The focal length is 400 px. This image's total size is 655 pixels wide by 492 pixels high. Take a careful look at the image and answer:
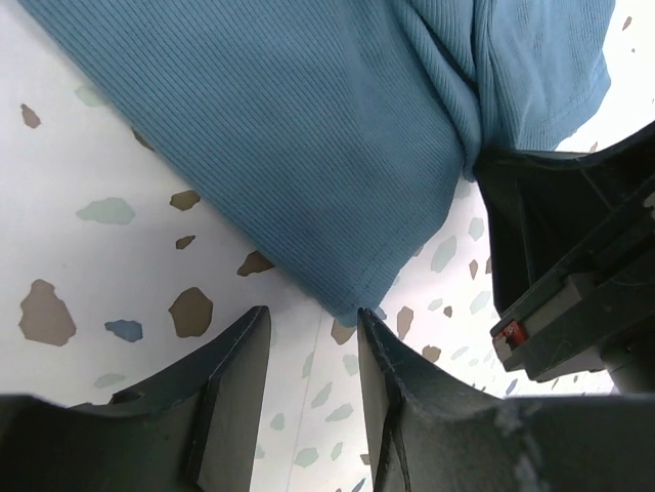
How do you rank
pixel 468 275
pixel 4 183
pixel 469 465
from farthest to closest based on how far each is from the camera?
pixel 468 275 > pixel 4 183 > pixel 469 465

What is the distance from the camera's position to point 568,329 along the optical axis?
0.348 ft

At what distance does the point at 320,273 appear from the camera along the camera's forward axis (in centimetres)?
14.9

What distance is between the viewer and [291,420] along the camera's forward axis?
0.182 meters

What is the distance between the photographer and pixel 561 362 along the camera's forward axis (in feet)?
0.364

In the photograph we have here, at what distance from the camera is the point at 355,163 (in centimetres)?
14.3

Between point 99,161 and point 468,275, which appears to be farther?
point 468,275

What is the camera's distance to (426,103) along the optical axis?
0.505ft

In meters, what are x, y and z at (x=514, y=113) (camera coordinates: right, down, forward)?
(0.075, -0.057, 0.165)

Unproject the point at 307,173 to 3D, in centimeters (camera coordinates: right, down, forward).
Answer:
(-0.9, -2.5, 13.4)

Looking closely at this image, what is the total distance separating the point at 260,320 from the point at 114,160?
6.1cm

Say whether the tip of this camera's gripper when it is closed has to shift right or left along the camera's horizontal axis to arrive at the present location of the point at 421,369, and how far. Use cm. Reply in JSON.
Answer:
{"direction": "right", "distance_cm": 2.7}

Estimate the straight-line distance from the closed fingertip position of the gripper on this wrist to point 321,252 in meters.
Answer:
0.024

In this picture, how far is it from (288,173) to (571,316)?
0.302 ft

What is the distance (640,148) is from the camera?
101 mm

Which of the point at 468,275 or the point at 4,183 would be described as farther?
the point at 468,275

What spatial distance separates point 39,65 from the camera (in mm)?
91

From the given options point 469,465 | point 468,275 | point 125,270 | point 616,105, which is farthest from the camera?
point 616,105

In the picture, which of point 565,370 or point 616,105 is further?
point 616,105

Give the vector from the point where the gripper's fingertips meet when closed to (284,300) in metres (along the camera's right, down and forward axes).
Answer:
(-0.011, -0.004, 0.008)

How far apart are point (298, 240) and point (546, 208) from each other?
0.091 m

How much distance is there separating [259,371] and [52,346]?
59 mm

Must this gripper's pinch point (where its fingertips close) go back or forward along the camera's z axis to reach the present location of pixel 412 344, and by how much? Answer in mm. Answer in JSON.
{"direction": "forward", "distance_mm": 70}

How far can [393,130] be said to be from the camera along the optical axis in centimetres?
14.9

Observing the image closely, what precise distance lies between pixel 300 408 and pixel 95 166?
5.18 inches

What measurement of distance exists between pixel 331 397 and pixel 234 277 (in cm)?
8.8

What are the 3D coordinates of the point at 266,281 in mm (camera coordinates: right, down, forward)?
(-25, 12, 148)
